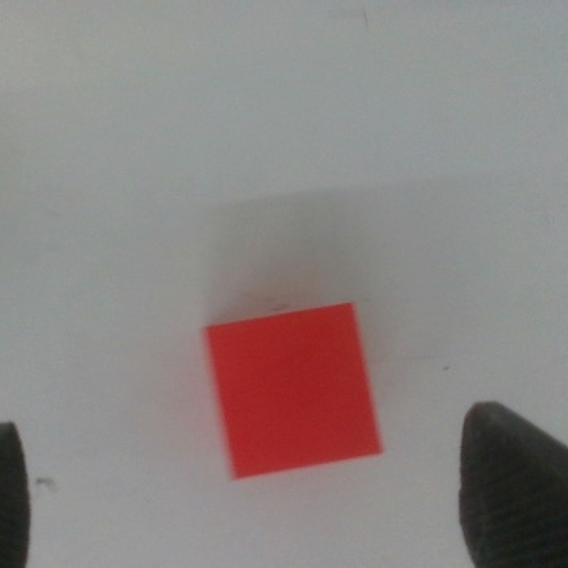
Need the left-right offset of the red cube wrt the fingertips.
0.016 m right.
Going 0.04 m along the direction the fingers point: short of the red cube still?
Yes.
